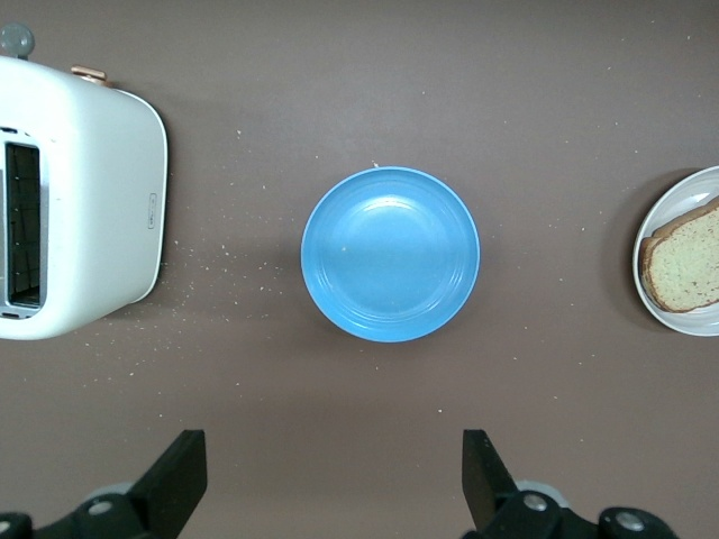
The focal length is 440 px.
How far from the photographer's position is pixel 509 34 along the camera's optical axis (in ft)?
1.51

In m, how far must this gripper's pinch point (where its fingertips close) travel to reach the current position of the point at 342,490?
0.46

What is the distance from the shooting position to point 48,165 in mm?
324

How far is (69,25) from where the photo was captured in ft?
1.48

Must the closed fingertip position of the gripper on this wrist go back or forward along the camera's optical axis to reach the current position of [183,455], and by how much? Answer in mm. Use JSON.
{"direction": "back", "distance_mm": 33}

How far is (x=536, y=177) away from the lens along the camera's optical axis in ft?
1.61

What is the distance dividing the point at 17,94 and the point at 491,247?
0.46 m

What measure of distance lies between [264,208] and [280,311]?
123 mm

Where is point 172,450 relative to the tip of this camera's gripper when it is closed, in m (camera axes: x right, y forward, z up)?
(-0.048, -0.033, 0.009)

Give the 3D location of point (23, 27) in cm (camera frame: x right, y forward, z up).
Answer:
(-26.0, 33.2, 18.9)

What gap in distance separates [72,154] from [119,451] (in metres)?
0.41

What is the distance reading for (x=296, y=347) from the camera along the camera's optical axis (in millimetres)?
529

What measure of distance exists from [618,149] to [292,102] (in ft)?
1.20

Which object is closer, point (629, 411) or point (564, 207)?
point (564, 207)

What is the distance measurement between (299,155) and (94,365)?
0.36 metres

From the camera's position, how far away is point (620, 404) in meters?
0.55

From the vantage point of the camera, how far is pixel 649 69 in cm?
46.7

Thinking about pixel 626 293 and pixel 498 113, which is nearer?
pixel 498 113

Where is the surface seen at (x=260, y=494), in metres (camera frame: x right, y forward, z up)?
(-0.137, 0.572, -0.291)

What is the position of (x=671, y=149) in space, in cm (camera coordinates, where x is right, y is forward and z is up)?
(34.6, 48.5, 14.0)

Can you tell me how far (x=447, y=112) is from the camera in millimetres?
475

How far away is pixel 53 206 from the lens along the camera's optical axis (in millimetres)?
330

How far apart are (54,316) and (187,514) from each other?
0.964 feet

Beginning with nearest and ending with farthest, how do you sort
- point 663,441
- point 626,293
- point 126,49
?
point 126,49 < point 626,293 < point 663,441

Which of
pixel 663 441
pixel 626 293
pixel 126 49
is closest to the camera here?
pixel 126 49

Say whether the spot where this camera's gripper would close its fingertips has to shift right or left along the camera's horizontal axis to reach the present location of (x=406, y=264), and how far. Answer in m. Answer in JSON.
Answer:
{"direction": "right", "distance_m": 0.059}

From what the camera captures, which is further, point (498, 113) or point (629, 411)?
point (629, 411)
